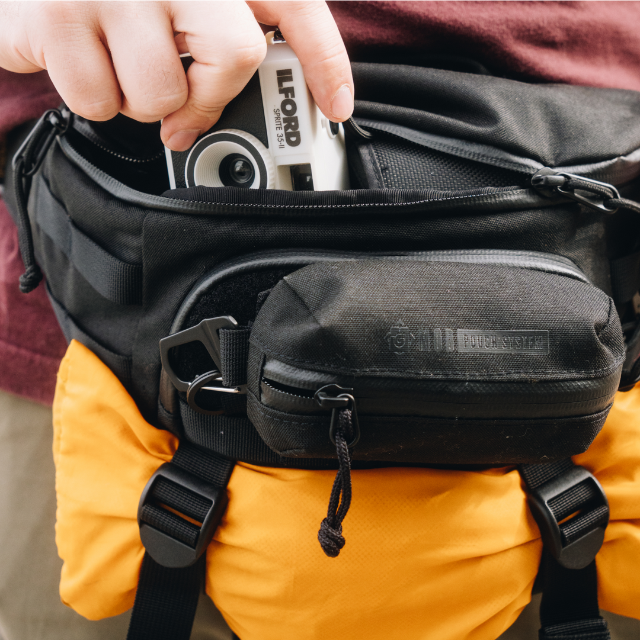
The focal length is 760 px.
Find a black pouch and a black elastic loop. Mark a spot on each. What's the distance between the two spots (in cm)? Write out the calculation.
Black pouch: pixel (437, 358), depth ≈ 25.9 cm
Black elastic loop: pixel (338, 489), depth ≈ 26.2 cm
Difference across the image ≈ 5.6 cm
Depth difference = 26.2 - 25.9 = 0.3 cm
Distance = √(difference across the image² + depth difference²) = √(5.6² + 0.3²) = 5.6 cm
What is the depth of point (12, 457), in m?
0.392
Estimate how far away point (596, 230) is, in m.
0.311
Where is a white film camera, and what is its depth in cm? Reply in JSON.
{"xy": [268, 136], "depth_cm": 29.7}
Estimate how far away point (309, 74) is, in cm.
28.7
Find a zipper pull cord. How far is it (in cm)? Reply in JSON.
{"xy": [23, 187], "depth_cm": 34.2}
